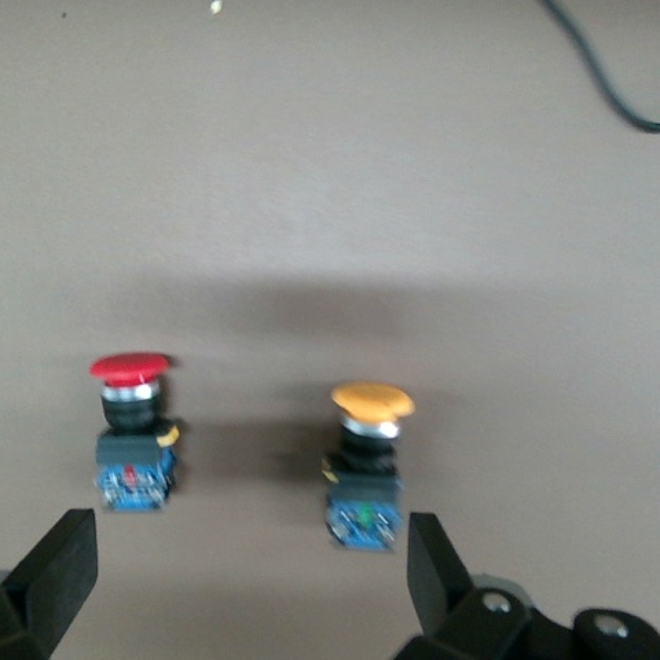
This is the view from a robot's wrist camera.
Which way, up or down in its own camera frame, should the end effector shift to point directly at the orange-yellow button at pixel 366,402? Up.
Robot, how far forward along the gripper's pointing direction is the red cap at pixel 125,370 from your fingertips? About 10.3 cm.
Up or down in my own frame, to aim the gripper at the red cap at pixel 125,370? Up.
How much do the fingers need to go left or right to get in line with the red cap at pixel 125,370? 7.0 cm to the left.
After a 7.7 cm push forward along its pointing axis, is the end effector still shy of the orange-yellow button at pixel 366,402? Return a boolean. True
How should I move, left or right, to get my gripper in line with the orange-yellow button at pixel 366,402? Right.
